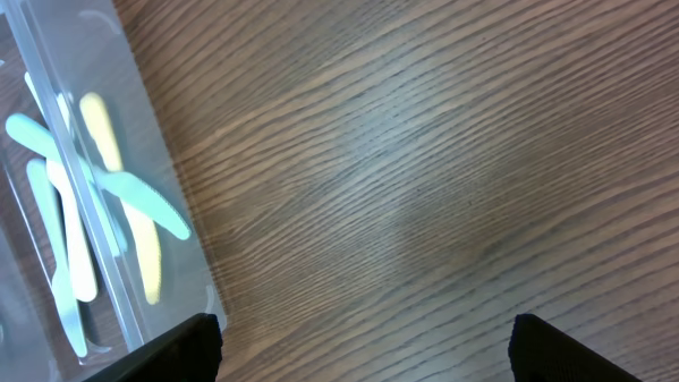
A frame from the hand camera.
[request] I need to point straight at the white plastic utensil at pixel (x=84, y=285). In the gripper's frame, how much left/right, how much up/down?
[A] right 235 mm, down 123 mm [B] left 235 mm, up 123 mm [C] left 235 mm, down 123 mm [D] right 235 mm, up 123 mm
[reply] C
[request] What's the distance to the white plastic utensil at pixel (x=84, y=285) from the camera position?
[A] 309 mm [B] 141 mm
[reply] A
